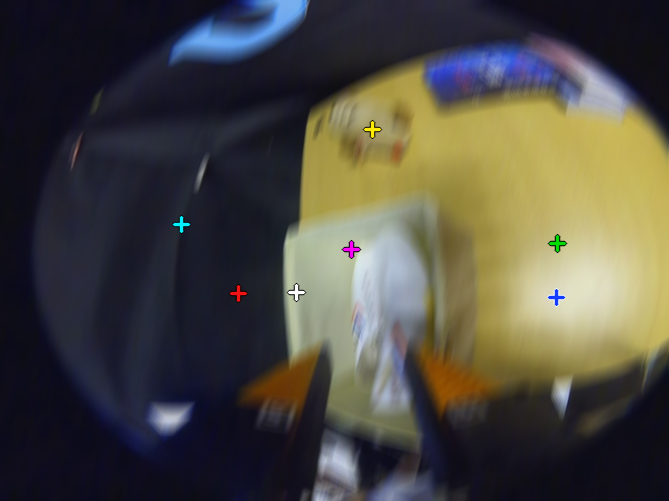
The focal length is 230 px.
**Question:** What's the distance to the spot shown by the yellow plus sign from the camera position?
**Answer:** roughly 365 mm

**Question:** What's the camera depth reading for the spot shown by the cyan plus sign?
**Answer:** roughly 690 mm

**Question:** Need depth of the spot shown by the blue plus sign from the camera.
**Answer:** roughly 185 mm

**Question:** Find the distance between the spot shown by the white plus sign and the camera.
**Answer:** roughly 294 mm

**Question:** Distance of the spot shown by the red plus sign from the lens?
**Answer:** roughly 759 mm

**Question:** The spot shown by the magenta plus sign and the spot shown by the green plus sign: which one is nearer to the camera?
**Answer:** the spot shown by the green plus sign

